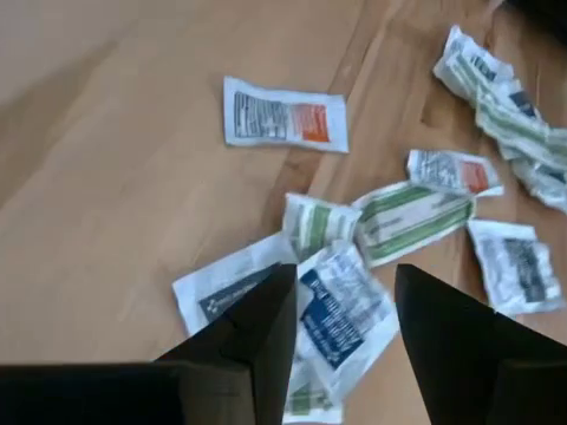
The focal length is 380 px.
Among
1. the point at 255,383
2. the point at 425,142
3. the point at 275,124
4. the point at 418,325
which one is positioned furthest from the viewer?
the point at 425,142

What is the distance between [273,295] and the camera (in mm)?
83

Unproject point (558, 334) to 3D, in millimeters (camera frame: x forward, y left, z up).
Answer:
(194, -148, -66)

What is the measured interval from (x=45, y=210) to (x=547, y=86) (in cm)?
32.9

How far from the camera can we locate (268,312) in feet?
0.247

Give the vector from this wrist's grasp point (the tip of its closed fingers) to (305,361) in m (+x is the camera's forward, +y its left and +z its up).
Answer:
(0.037, 0.011, -0.038)

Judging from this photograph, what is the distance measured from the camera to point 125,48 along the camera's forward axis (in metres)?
0.175

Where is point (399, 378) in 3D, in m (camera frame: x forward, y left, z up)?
(0.159, -0.050, -0.071)

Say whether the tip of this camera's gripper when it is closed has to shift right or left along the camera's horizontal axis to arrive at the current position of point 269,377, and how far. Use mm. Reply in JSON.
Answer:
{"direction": "left", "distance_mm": 22}

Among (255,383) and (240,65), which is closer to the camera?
(255,383)

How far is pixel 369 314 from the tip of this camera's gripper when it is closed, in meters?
0.057

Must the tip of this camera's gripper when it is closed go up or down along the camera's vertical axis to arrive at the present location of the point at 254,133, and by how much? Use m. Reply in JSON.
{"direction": "up", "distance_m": 0.055}

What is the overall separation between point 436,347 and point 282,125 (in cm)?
13.1

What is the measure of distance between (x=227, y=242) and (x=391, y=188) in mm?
87

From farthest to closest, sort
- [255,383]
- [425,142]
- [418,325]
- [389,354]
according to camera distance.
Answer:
1. [425,142]
2. [389,354]
3. [418,325]
4. [255,383]

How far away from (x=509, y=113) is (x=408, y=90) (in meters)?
0.068

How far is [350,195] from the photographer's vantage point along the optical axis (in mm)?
183

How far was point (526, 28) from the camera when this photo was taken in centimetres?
29.5

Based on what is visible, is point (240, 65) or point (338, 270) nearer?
point (338, 270)

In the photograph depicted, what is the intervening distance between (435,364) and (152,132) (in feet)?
0.454

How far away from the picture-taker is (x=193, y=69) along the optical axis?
0.182m

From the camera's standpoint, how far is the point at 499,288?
185 mm

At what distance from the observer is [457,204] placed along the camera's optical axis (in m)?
0.199

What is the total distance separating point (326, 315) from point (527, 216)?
15.0 centimetres

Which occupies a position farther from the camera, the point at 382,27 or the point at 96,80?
the point at 382,27

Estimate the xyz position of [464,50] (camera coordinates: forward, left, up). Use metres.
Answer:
(0.244, -0.120, 0.107)

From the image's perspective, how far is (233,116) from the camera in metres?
0.177
